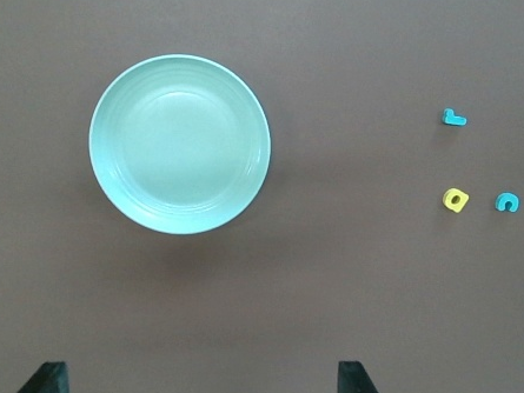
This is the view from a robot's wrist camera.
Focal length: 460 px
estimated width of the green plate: 19.7 cm
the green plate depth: 52.0 cm
